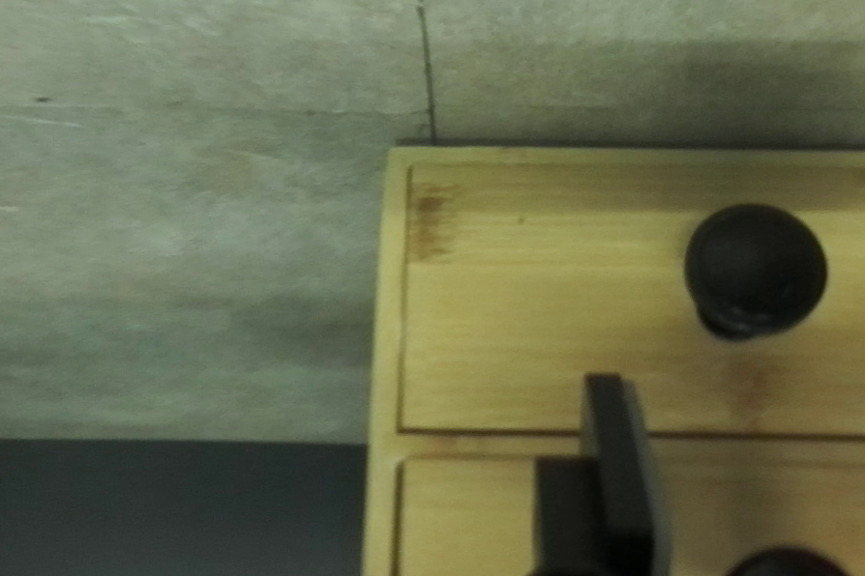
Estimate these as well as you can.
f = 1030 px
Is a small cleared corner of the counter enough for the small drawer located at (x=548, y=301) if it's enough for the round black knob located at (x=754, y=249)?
no
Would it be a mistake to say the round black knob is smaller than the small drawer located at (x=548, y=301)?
no
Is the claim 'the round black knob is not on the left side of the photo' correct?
yes
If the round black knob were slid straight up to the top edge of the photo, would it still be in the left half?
no
